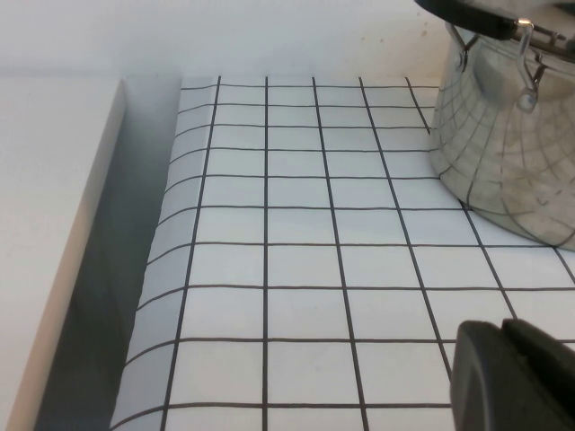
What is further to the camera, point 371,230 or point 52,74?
point 52,74

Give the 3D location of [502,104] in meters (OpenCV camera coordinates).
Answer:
(0.130, -0.069, 0.332)

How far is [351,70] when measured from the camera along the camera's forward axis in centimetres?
55.8

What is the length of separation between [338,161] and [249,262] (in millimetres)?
137

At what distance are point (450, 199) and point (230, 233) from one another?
6.43 inches

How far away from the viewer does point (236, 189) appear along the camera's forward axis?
1.344 feet

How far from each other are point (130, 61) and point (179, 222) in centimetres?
24.1

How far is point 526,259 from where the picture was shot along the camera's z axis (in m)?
0.34

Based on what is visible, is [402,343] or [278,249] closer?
[402,343]

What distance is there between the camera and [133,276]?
72.7 centimetres

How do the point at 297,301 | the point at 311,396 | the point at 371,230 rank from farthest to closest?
the point at 371,230
the point at 297,301
the point at 311,396

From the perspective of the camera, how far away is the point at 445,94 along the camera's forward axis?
1.299 feet

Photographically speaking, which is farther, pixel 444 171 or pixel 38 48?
pixel 38 48

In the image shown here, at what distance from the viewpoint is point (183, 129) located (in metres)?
0.49

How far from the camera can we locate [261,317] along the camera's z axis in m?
0.31

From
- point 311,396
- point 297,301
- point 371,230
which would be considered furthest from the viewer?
point 371,230

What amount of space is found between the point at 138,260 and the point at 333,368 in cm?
47.9

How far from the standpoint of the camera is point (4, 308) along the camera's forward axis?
1.061ft

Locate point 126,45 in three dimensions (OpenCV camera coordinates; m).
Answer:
(-0.162, -0.171, 0.538)

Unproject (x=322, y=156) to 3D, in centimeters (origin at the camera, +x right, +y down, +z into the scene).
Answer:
(2.8, -5.1, 44.5)

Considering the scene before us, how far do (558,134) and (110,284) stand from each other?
0.58 meters

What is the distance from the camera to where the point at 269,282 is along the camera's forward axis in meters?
0.33

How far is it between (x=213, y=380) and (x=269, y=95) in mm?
322
